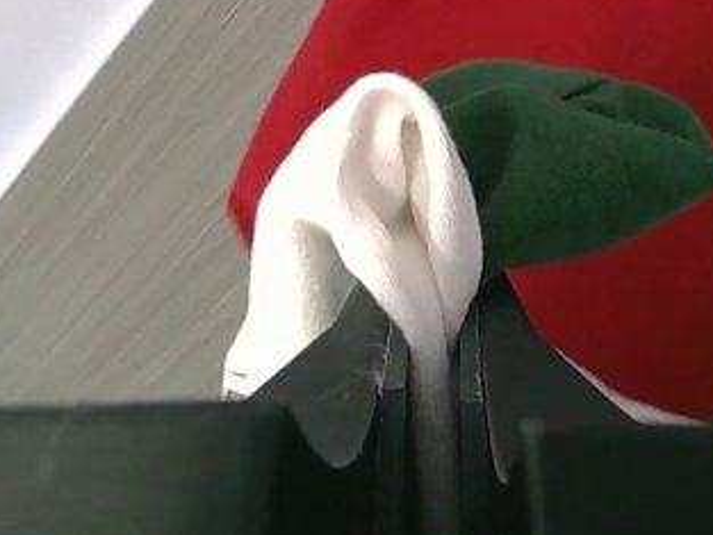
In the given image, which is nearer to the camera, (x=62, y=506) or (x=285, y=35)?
(x=62, y=506)

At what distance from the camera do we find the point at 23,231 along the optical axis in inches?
28.33

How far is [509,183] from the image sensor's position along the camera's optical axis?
0.131 m

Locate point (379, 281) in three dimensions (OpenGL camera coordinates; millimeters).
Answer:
(3, -2, -109)

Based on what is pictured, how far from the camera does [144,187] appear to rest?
1.994ft

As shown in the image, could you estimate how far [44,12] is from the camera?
22.99 inches

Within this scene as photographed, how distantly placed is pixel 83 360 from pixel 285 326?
570mm

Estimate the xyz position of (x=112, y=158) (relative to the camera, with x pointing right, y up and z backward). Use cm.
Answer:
(-16.6, 7.6, -63.1)

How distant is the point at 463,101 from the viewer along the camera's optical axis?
0.136 metres

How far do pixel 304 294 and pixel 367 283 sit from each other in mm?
24

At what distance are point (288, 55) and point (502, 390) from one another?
44.1 centimetres

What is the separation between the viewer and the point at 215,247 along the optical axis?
561 mm

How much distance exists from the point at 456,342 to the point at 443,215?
0.052 feet

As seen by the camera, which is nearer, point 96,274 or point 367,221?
point 367,221

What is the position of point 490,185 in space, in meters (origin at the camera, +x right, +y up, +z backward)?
(0.020, 0.012, -0.131)

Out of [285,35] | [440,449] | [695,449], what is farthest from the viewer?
[285,35]

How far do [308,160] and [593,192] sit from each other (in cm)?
4.4

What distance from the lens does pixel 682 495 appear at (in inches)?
1.28

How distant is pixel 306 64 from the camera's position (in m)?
0.360

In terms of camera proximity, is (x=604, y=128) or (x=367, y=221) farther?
(x=604, y=128)

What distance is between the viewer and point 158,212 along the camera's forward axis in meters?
0.599

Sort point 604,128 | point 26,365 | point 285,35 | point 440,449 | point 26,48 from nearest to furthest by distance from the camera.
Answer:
point 440,449, point 604,128, point 285,35, point 26,48, point 26,365

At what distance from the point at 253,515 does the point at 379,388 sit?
45mm
